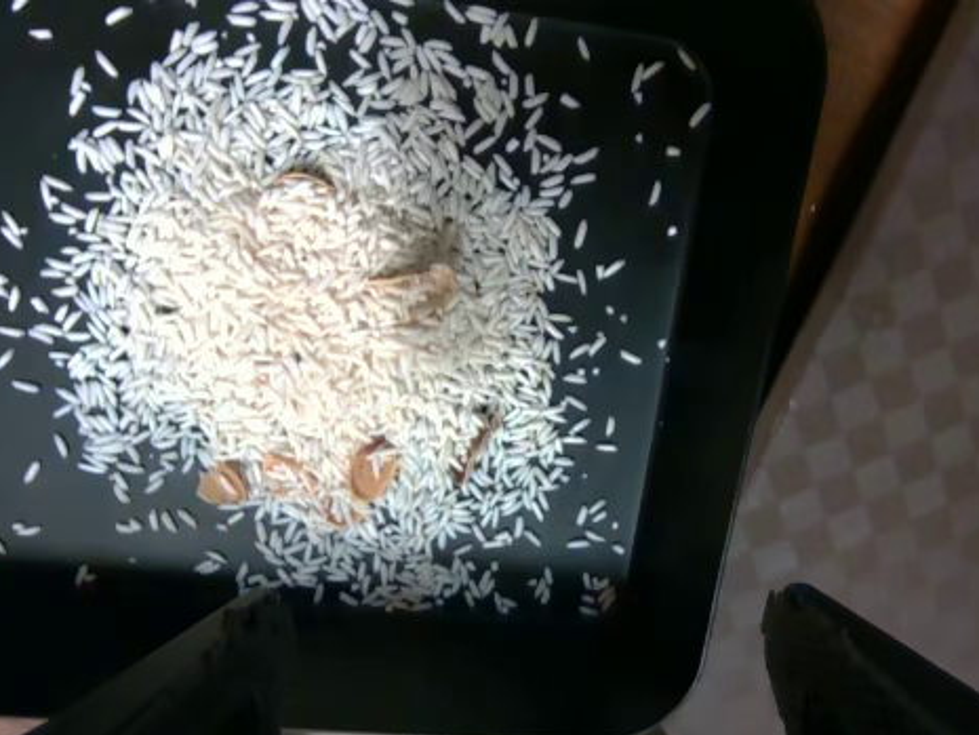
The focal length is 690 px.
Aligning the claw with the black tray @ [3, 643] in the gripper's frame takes 14 cm left and 7 cm down.
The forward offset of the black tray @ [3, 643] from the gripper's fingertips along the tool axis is 6 cm.
